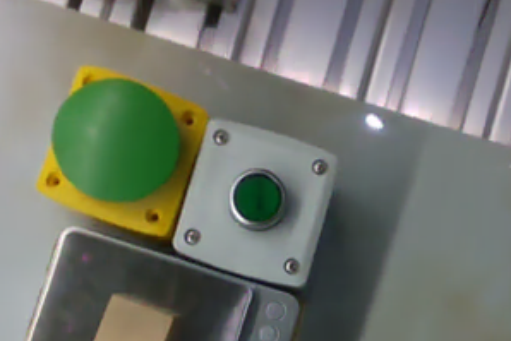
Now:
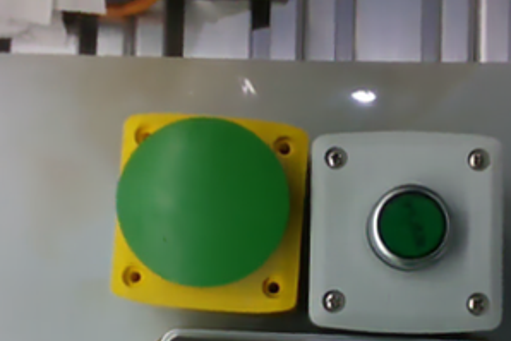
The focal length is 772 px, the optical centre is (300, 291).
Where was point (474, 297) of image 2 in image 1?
[290, 260]
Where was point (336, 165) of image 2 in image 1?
[221, 143]
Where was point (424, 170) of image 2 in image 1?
[278, 163]
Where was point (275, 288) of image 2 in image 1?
[155, 217]
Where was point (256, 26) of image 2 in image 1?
[207, 25]
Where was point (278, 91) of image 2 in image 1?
[208, 78]
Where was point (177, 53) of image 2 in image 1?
[141, 27]
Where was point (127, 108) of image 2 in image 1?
[90, 59]
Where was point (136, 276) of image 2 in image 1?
[56, 181]
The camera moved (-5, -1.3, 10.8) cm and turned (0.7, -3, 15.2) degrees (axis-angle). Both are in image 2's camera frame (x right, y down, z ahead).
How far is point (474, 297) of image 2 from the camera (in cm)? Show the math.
In image 1: (290, 260)
Lens distortion: small
Corrected for the turn = (290, 260) rotated by (-0.7, 3, -15.2) degrees = (323, 268)
Shift in x = 323 − 474 = -151 px
Pixels from centre = 323 − 300 = 23 px
Depth = (focal length × move right − pixels from centre × move ahead) ÷ shift = (772 × (-5) − 23 × 10.8) ÷ (-151) = (-3860 − 248.4) ÷ (-151) = -4108.4 ÷ (-151) = 27.2 cm
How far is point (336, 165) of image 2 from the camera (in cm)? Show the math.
In image 1: (221, 143)
Lens distortion: small
Corrected for the turn = (221, 143) rotated by (-0.7, 3, -15.2) degrees = (227, 174)
Shift in x = 227 − 336 = -109 px
Pixels from centre = 227 − 300 = -73 px
Depth = (focal length × move right − pixels from centre × move ahead) ÷ shift = (772 × (-5) − (-73) × 10.8) ÷ (-109) = (-3860 − (-788.4)) ÷ (-109) = -3071.6 ÷ (-109) = 28.2 cm
